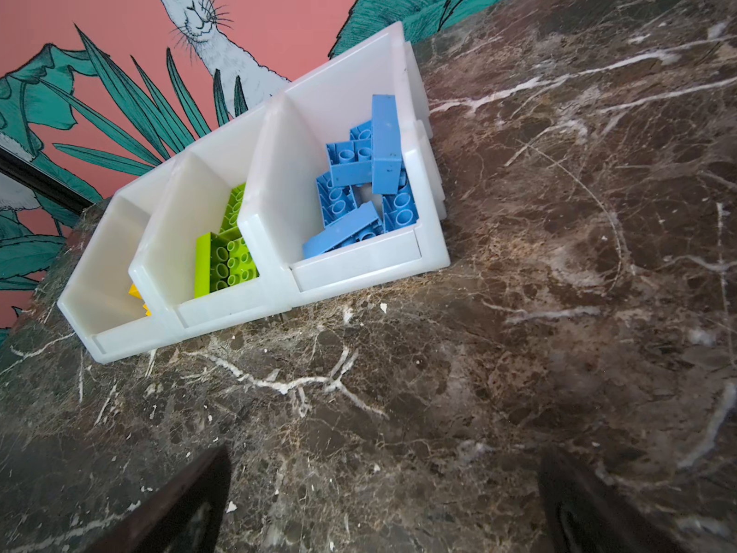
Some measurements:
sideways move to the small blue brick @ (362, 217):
left: 1.1 cm
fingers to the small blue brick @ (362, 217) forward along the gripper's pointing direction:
16.0 cm
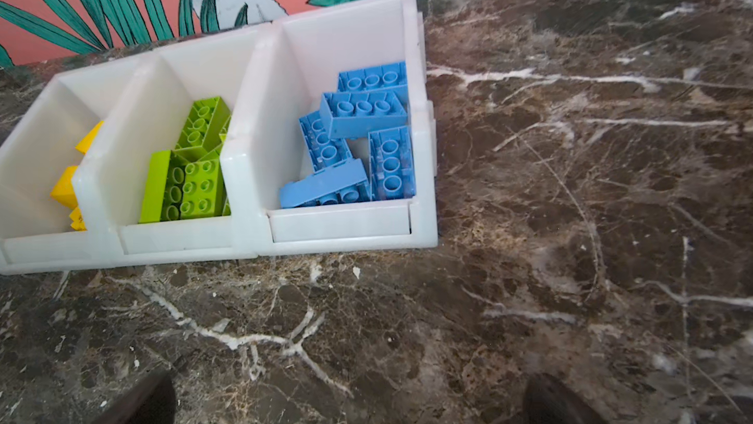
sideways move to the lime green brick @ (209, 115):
left: 13.1 cm
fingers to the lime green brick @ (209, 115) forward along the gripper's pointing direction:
28.1 cm
